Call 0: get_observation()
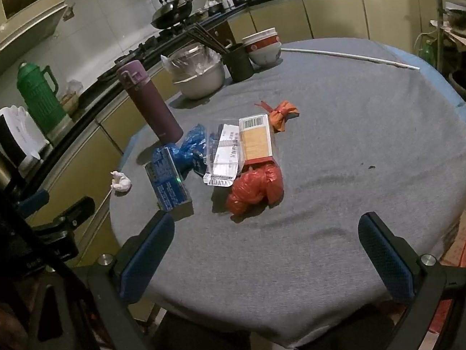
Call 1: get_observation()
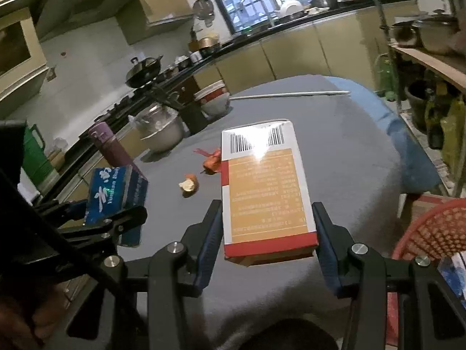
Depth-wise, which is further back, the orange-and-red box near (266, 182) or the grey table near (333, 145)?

The grey table.

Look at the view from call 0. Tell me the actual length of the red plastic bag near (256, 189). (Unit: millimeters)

About 78 mm.

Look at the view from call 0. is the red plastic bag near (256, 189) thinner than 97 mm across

Yes.

